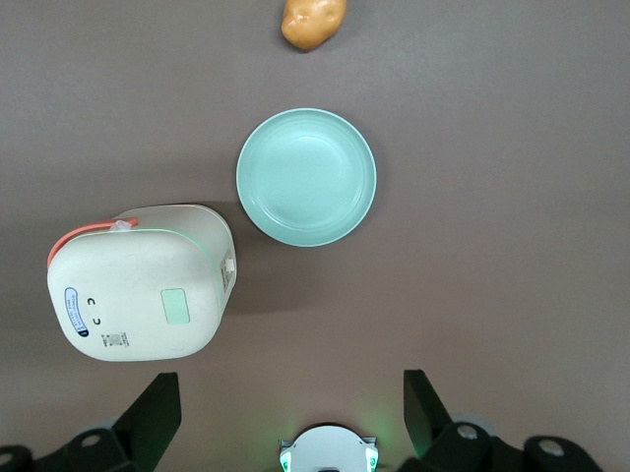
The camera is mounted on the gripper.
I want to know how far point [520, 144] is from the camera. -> Somewhere near 0.552m.
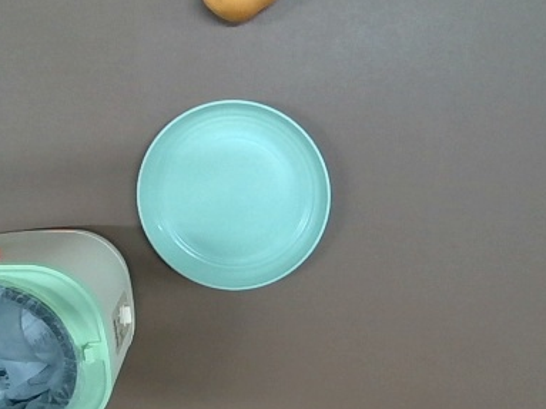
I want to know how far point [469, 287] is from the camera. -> Somewhere near 0.627m.
